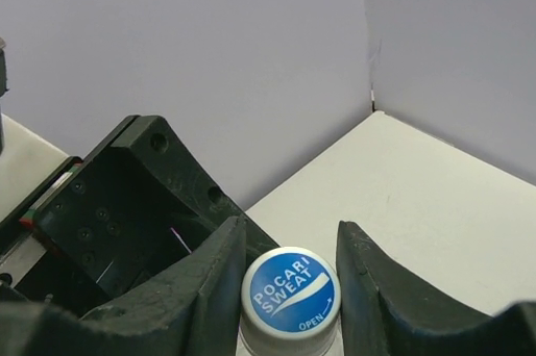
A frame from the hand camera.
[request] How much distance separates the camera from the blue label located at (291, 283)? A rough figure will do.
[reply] 5 inches.
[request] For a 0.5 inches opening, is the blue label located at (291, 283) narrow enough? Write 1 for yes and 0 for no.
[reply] 0
